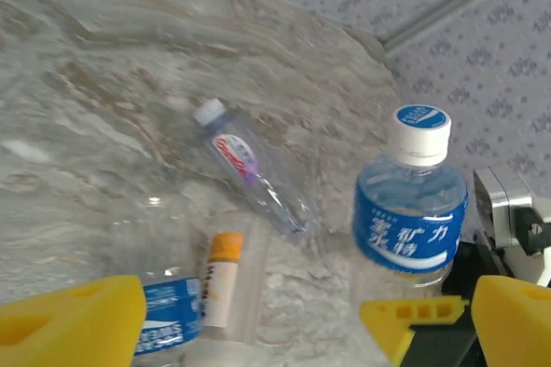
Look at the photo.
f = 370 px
The along-axis distance from the fingertips to the blue-labelled bottle at (411, 199) works out to 10 centimeters.
For the fingers to line up with the blue-labelled bottle at (411, 199), the hand should shift 6 centimeters to the right.
